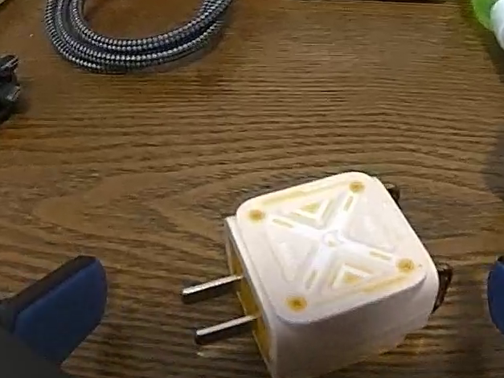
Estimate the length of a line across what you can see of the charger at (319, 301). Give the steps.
Real span ≈ 4.8 cm
Edges: (280, 190), (343, 366)
Apparent span = √((343 − 280)² + (366 − 190)²) = 187 px
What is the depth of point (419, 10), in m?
0.291
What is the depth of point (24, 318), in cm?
9.8
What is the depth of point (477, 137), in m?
0.221
